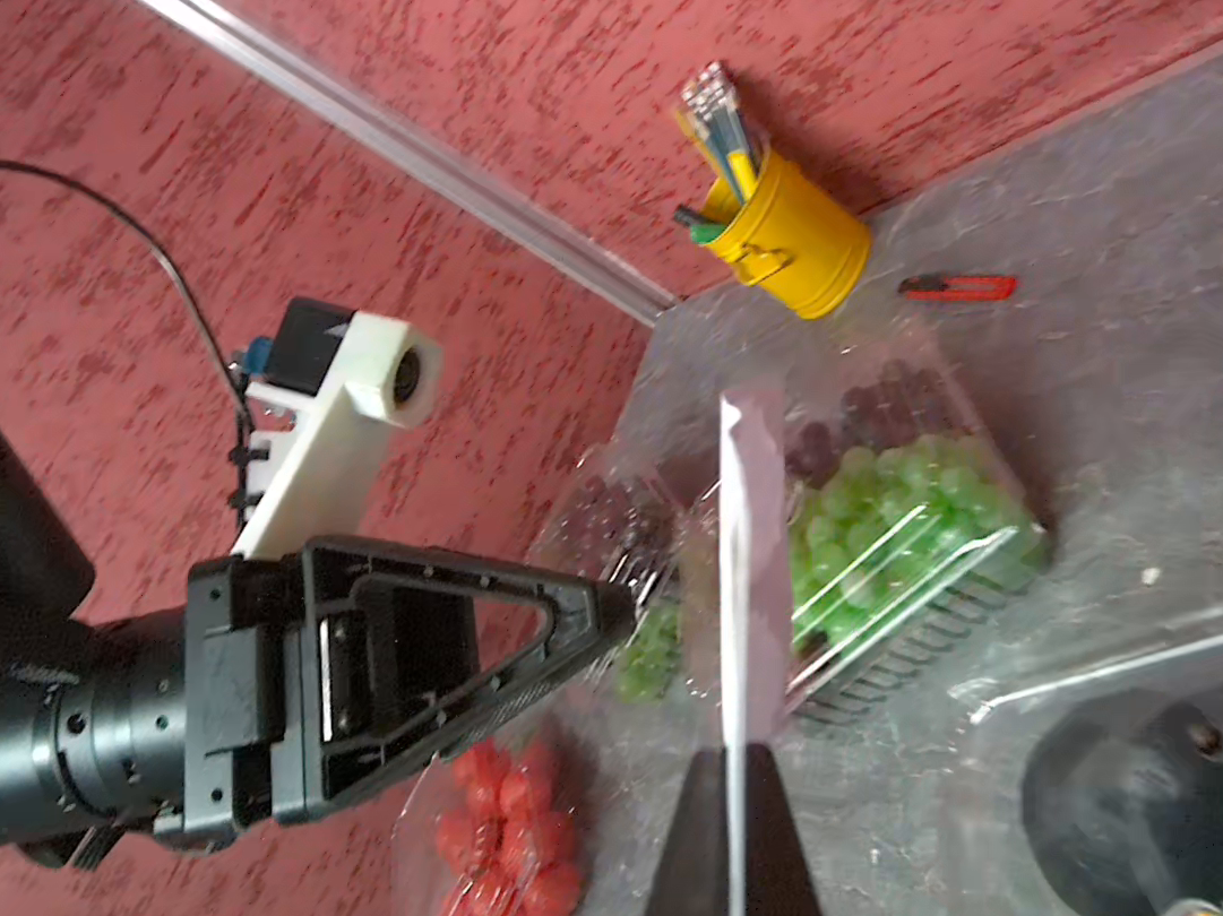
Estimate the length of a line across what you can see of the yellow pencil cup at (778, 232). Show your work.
Physical size ≈ 13.7 cm
Edges: (717, 180), (849, 293)
Apparent size = √((849 − 717)² + (293 − 180)²) = 174 px
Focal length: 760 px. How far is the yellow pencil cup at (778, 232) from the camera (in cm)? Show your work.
Depth = focal length × physical size ÷ apparent size = 760 × 13.7 ÷ 174 = 59.8 cm
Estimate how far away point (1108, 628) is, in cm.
32.9
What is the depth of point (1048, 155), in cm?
50.2
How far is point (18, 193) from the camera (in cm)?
67.4
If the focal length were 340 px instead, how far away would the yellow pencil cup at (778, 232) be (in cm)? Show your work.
Depth = focal length × physical size ÷ apparent size = 340 × 13.7 ÷ 174 = 26.8 cm
